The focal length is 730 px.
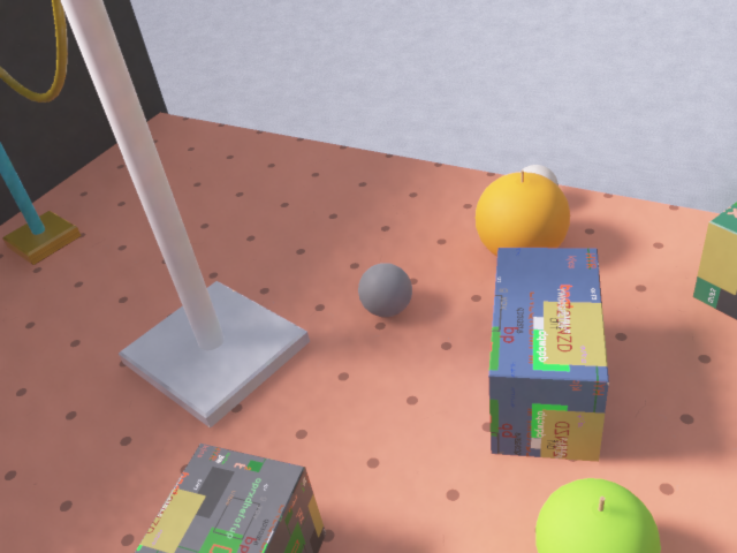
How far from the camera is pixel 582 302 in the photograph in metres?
0.457

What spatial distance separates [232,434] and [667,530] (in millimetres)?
285

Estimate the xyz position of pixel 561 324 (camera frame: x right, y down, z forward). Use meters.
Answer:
(0.118, 0.029, 0.445)

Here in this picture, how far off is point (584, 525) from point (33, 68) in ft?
2.253

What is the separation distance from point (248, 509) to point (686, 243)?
0.422 meters

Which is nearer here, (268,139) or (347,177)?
(347,177)

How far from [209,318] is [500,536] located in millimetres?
256

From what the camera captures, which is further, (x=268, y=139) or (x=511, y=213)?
(x=268, y=139)

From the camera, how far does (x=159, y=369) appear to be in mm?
548

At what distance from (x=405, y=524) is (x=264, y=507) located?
102mm

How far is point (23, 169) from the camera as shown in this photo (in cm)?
76.9

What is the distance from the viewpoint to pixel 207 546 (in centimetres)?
36.8

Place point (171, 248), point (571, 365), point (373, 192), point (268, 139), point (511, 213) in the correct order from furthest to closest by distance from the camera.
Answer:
1. point (268, 139)
2. point (373, 192)
3. point (511, 213)
4. point (171, 248)
5. point (571, 365)

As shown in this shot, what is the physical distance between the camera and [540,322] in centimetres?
44.8

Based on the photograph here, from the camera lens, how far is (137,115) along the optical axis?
0.434 meters

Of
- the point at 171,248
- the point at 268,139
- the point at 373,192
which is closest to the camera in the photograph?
the point at 171,248

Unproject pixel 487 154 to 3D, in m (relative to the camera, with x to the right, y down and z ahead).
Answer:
(0.356, -0.363, 2.173)

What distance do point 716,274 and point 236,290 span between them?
381 millimetres

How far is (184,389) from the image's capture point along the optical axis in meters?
0.529

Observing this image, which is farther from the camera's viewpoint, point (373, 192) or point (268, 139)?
point (268, 139)

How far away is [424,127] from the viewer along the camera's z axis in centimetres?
234.6

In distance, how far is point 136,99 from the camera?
43.2 centimetres

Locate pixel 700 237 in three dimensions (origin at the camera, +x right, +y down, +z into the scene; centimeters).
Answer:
(27.7, -3.2, 60.5)
